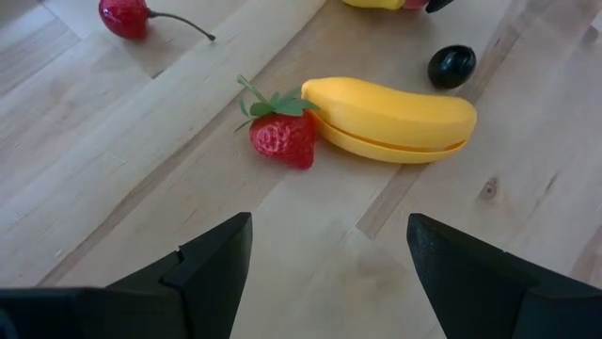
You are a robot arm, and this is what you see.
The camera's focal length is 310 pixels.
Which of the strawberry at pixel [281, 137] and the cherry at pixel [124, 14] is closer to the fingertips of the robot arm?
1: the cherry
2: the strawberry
2
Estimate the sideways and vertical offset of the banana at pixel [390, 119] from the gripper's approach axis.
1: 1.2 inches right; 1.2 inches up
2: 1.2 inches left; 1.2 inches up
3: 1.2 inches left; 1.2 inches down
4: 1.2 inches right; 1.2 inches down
1
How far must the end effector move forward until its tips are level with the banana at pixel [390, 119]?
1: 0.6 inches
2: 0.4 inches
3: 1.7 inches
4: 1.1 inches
3
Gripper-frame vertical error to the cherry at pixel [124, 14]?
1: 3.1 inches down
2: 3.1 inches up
2
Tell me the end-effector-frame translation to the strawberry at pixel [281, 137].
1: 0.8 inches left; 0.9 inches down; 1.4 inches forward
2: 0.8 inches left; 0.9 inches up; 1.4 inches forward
2
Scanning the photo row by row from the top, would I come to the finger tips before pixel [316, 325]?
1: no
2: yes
2
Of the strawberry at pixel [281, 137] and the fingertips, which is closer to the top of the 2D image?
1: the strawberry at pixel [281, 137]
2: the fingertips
1
